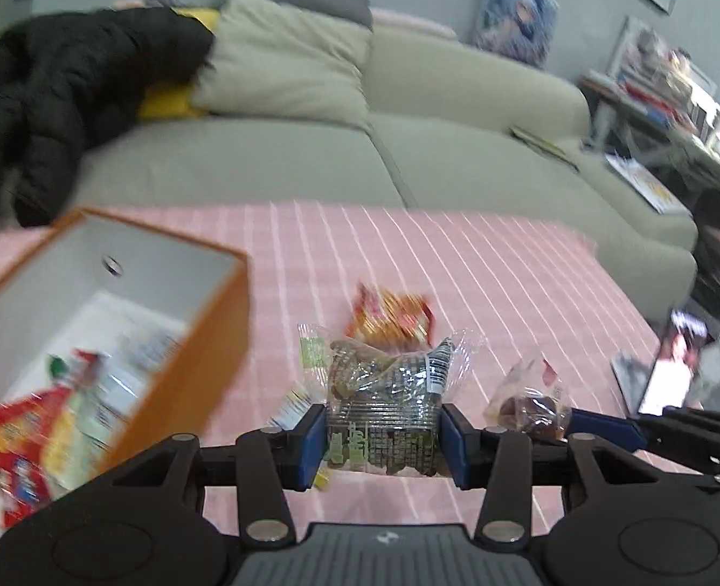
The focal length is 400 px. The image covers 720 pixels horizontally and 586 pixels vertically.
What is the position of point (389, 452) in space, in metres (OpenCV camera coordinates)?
(0.010, 0.057, 0.136)

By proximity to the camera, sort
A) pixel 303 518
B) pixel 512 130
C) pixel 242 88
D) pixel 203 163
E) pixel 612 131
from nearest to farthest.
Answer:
pixel 303 518 → pixel 203 163 → pixel 242 88 → pixel 512 130 → pixel 612 131

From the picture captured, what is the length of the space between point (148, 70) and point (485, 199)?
0.77 m

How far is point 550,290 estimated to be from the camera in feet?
1.90

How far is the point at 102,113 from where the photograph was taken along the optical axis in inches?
25.66

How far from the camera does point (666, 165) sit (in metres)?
1.24

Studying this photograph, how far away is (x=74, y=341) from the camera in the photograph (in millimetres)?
351

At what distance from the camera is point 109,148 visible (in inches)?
27.19

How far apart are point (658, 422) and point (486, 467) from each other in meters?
0.14

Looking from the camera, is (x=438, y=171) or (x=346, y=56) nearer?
(x=438, y=171)

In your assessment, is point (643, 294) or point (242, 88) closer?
point (242, 88)

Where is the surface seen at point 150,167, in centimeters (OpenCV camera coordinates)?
(-39.4, -23.9, 65.4)

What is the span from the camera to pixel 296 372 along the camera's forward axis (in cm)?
38.5

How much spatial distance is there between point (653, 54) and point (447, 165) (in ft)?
4.68

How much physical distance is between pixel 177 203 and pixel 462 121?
100.7cm

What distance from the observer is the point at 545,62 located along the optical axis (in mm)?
1342

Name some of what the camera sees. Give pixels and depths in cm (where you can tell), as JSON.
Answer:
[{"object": "open orange box", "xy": [213, 357], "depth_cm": 30.2}, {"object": "clear green-printed snack pack", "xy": [385, 416]}, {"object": "clear cracker pack", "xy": [385, 389]}]

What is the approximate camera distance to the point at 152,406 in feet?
0.72
